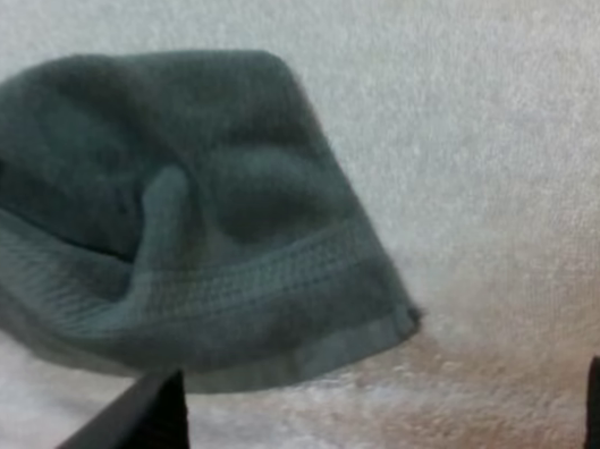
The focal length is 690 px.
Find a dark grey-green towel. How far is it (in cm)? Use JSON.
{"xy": [174, 221], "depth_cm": 40.6}
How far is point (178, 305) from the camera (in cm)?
39.3
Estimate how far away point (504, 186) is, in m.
0.398
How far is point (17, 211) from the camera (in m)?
0.411
